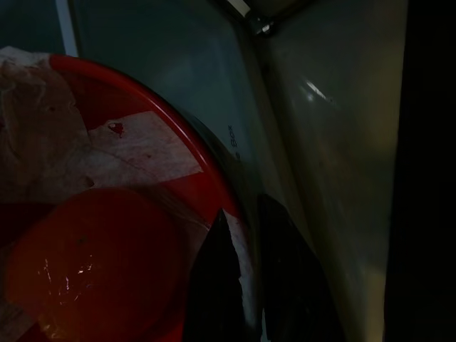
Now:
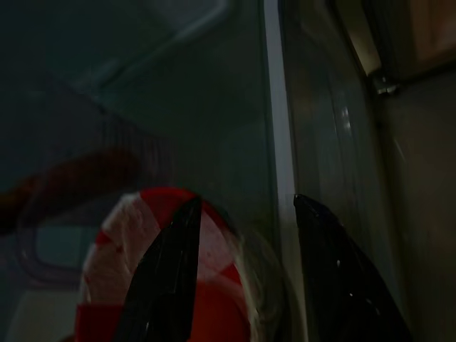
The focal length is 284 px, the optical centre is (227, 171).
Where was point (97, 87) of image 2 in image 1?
out of view
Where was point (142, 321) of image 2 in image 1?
on the gripper
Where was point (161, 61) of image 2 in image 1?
out of view
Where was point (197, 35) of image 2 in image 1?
out of view
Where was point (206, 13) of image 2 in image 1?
out of view
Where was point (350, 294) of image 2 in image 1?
on the gripper
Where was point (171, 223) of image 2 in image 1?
on the gripper
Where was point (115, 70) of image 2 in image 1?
out of view
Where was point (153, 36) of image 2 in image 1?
out of view
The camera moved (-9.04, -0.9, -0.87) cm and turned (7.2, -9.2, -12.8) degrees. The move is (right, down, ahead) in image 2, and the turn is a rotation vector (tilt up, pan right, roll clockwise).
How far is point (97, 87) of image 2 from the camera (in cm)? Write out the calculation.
Same point in image 1: out of view, so can't triangulate
Depth by eye ≈ 37.1 cm
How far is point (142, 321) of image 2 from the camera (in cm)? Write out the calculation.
Same point in image 1: it moves with the camera, so can't triangulate
Depth by eye ≈ 6.5 cm
